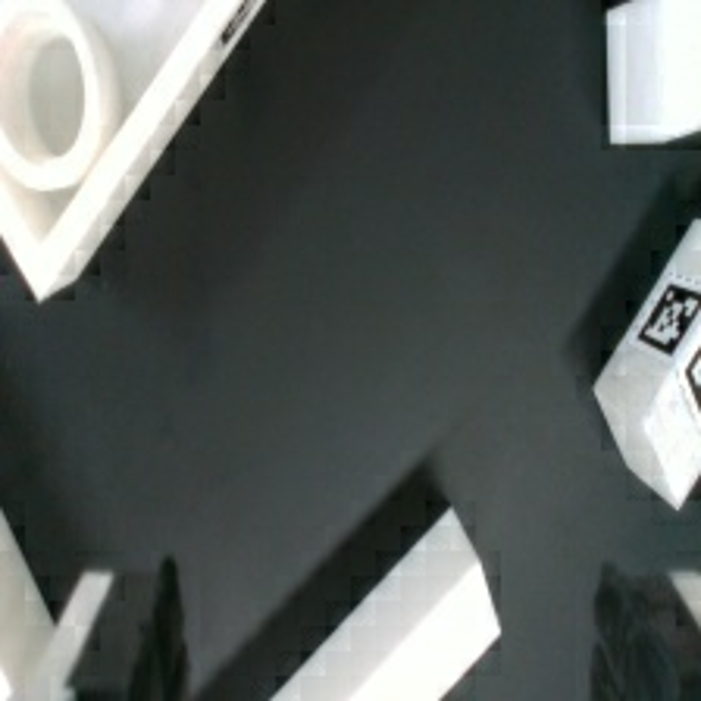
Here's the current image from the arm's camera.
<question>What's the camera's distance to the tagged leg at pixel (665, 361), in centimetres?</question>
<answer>Approximately 20.0 cm.</answer>
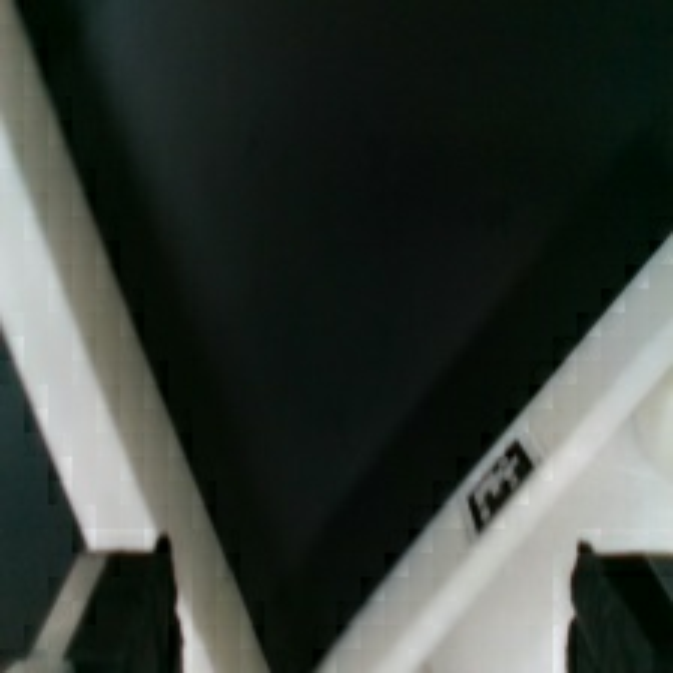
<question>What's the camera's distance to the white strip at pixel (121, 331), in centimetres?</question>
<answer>Approximately 16.7 cm.</answer>
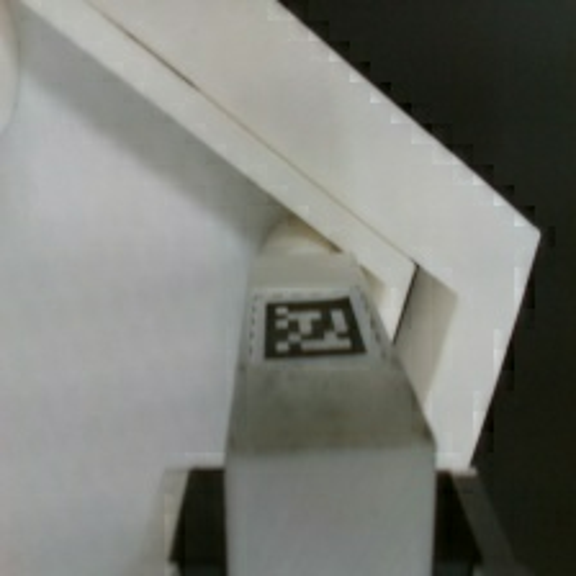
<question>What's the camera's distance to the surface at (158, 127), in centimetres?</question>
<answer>Approximately 13.6 cm.</answer>
